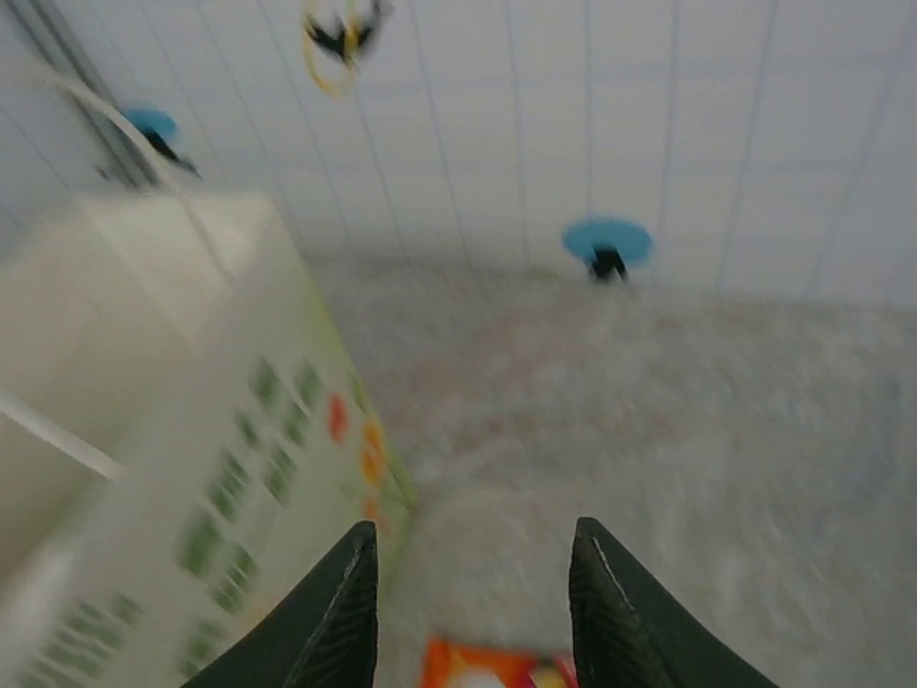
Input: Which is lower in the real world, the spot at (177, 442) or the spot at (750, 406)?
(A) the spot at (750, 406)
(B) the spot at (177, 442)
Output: A
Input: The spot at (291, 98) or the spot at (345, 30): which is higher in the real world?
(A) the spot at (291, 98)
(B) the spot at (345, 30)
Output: B
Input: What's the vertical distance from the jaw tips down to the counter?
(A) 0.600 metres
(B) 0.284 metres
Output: B
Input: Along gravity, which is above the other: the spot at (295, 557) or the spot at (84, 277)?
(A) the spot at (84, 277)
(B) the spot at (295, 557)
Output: A
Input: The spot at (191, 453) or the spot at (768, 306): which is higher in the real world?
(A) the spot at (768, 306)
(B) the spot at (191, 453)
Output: B
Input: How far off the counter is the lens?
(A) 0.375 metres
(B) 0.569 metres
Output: A
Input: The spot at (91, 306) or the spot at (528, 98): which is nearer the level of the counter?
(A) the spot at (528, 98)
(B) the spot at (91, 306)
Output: A
